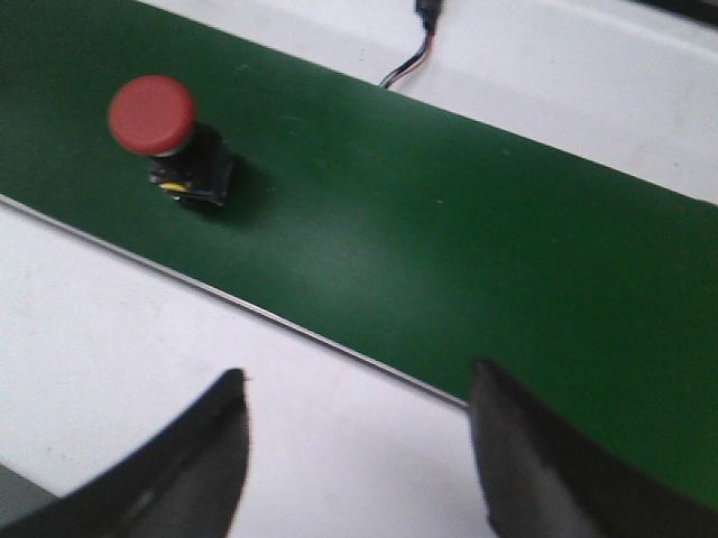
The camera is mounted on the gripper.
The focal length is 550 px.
Quick check: width of the red button at pixel (150,118)? In cm, please.
Roughly 4 centimeters
Estimate the distance from the camera to the red button at pixel (150,118). In cm, please.
Roughly 24 centimeters
